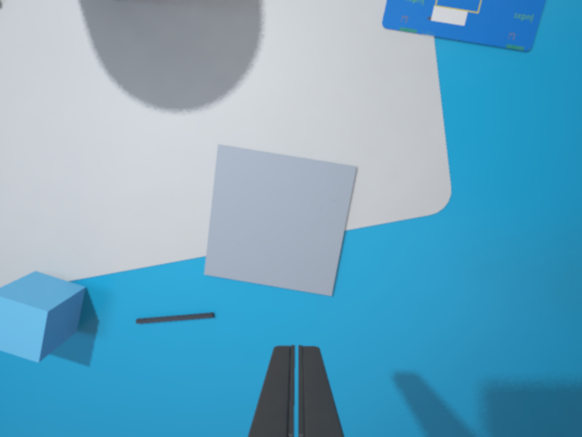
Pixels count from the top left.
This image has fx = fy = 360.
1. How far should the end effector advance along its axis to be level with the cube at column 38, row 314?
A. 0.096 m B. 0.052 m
A. 0.096 m
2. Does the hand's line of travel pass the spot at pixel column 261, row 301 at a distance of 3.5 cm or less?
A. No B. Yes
A. No
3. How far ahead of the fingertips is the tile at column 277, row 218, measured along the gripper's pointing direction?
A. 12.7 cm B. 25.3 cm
A. 12.7 cm
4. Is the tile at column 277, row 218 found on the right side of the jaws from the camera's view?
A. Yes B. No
B. No
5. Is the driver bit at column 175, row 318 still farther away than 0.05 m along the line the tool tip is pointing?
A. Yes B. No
A. Yes
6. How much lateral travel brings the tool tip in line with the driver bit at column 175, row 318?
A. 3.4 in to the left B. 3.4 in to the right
A. 3.4 in to the left
